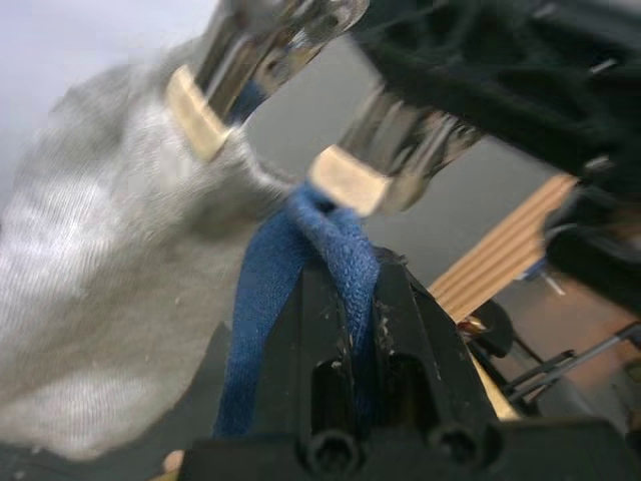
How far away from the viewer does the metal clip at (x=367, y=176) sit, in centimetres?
8.8 centimetres
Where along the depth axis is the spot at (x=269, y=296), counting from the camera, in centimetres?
9.7 centimetres
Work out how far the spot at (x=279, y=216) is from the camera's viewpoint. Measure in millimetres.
104 millimetres
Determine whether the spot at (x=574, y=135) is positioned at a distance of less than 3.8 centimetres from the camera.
No
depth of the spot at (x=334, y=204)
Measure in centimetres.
9.6 centimetres
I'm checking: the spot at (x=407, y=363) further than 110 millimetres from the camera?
No
